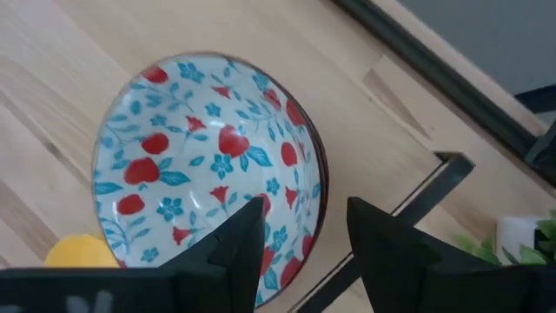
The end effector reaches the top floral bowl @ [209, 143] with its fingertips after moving 5 centimetres left, 1 centimetre up and 6 centimetres forward.
